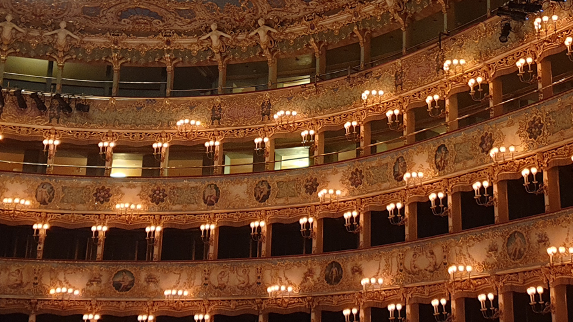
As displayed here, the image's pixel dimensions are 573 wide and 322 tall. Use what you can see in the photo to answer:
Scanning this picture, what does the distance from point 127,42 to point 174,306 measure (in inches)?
352

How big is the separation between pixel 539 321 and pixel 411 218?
13.4 ft

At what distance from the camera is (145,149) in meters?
29.0

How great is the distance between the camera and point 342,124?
25202 mm

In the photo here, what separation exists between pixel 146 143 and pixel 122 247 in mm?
3426

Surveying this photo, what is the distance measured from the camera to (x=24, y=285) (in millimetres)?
26165

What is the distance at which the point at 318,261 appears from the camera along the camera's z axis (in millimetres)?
23893

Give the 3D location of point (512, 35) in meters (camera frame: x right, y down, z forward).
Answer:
(5.47, -3.05, 20.12)

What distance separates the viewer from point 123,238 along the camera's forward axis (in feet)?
92.6

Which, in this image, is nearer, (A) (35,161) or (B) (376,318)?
(B) (376,318)

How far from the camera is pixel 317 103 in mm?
25835

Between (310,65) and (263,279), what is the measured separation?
23.8ft

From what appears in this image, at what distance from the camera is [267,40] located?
27.3m

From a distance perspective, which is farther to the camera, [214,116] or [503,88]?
[214,116]

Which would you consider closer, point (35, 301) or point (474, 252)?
point (474, 252)

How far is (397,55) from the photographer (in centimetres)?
2375

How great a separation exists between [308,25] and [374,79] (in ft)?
11.4

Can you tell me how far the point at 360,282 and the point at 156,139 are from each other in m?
9.07

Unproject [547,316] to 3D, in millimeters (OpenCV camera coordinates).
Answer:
(6114, 3634, 19904)

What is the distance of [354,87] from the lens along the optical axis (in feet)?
82.0

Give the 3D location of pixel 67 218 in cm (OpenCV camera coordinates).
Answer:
(-676, 176, 2695)
